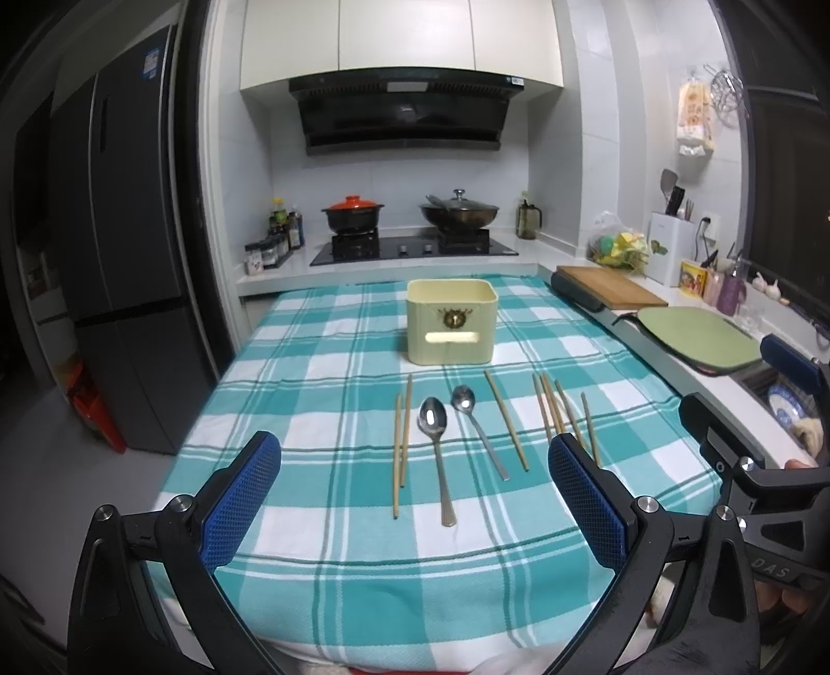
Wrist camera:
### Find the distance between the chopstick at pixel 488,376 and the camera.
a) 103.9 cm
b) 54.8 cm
b

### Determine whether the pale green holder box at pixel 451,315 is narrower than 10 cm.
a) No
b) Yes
a

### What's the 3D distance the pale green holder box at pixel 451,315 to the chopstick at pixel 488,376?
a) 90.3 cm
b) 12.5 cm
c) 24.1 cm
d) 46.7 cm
b

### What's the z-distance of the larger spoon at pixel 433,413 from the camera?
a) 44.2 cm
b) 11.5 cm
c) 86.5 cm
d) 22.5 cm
a

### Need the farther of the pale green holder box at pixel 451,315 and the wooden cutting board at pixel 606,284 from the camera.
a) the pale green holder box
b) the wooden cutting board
b

